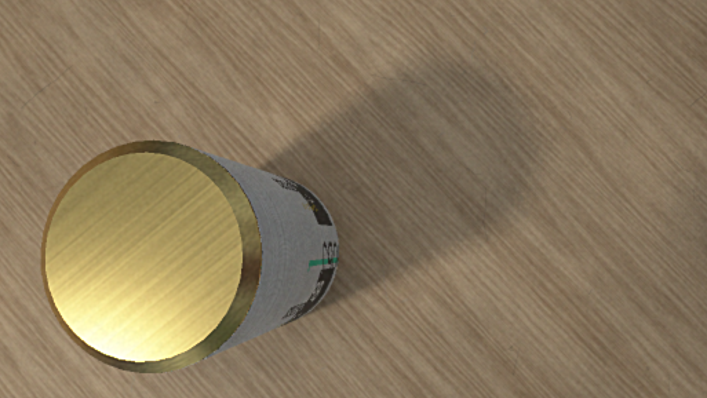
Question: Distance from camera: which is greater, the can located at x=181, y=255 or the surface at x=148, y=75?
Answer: The surface at x=148, y=75

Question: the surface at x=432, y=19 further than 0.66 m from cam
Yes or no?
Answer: No

